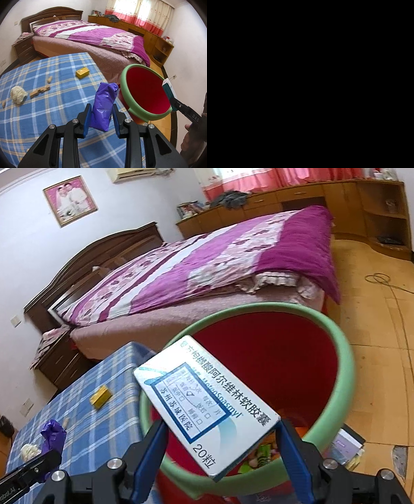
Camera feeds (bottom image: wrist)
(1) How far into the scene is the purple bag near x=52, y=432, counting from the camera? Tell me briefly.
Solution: Estimated at 166 millimetres.
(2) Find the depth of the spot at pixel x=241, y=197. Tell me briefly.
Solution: Around 2433 millimetres.
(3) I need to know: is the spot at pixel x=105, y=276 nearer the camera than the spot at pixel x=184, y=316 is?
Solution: Nope.
